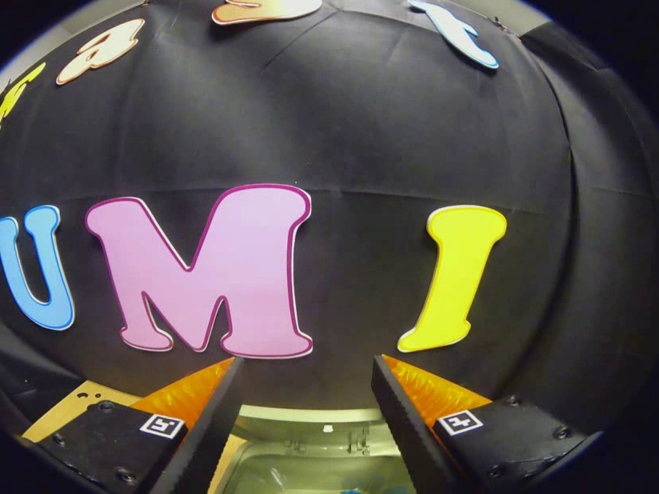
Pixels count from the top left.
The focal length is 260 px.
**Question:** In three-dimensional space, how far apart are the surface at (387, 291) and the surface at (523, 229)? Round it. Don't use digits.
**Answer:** Twenty-nine centimetres.

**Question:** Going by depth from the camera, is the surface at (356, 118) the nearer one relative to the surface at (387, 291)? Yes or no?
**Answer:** Yes.

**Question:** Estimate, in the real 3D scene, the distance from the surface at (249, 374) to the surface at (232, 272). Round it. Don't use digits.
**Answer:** Twenty-three centimetres.

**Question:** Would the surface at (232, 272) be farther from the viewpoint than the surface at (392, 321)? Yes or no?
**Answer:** No.

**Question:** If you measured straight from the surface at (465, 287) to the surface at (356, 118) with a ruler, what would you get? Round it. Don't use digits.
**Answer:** Thirty-four centimetres.

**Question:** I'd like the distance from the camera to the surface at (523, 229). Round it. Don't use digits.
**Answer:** Thirty-seven centimetres.

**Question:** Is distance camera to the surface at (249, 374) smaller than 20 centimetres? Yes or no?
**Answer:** No.

